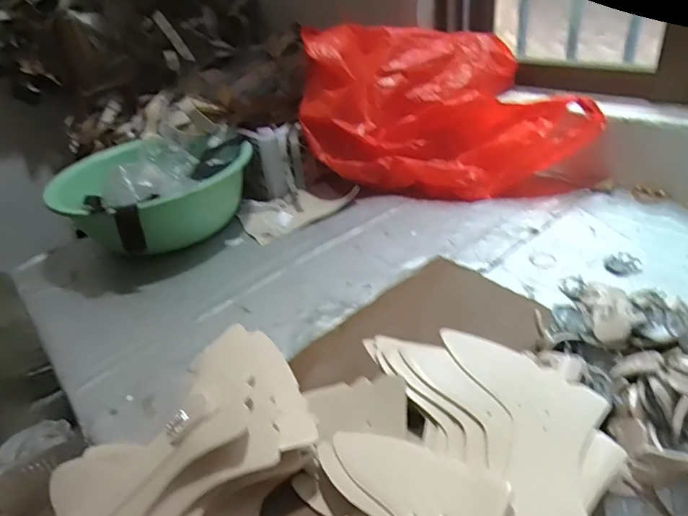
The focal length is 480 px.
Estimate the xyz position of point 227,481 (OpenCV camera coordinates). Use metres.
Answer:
(-0.084, 0.162, 0.348)

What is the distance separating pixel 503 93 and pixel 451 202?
0.26 meters

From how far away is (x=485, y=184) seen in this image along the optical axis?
79.7 cm

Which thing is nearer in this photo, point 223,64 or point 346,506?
point 346,506

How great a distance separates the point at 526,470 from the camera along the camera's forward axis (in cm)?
35.2

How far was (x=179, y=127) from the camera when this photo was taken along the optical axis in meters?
0.89

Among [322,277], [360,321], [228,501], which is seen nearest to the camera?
[228,501]

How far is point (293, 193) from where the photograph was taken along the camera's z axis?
864 mm

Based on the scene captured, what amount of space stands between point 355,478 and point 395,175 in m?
0.56

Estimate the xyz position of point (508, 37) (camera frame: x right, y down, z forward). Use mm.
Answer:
(316, -426, 927)

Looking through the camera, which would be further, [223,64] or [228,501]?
[223,64]

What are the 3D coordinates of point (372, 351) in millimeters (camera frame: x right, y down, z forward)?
(27, 89, 457)

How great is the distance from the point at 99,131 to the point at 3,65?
0.39 metres

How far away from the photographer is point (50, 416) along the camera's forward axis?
4.103 ft

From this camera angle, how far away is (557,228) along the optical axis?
2.259 ft

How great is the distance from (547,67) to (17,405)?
140.9 cm

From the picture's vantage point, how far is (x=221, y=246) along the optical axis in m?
0.76

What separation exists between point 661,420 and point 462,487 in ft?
0.55

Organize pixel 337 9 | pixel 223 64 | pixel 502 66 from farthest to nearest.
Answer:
1. pixel 337 9
2. pixel 223 64
3. pixel 502 66

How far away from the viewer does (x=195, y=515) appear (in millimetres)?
344

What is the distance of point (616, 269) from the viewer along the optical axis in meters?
0.59

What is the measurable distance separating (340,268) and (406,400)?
11.07 inches

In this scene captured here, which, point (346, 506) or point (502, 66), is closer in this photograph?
point (346, 506)
